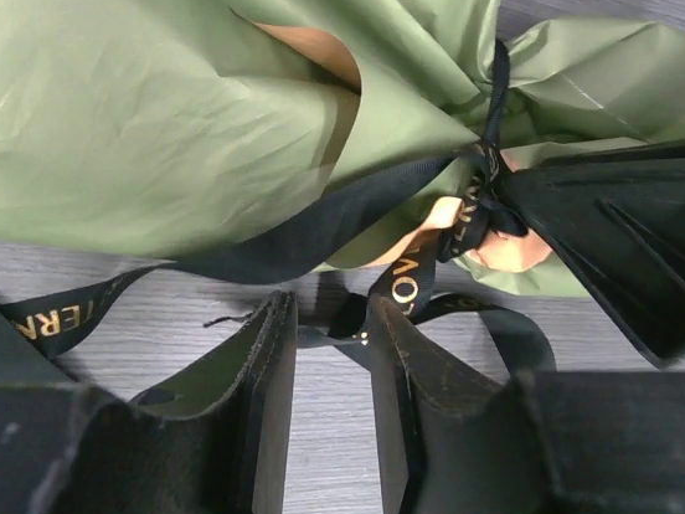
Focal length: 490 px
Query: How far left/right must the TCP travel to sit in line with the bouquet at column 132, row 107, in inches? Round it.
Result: Maybe 2 in to the left.
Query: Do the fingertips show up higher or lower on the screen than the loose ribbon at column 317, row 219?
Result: In the 2D image, the fingertips appear lower than the loose ribbon at column 317, row 219.
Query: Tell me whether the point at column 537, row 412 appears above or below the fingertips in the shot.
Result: In the shot, the point at column 537, row 412 is below the fingertips.
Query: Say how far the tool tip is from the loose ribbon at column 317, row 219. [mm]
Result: I'd put it at 28 mm.
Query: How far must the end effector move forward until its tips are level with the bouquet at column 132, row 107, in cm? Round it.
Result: Around 3 cm forward.
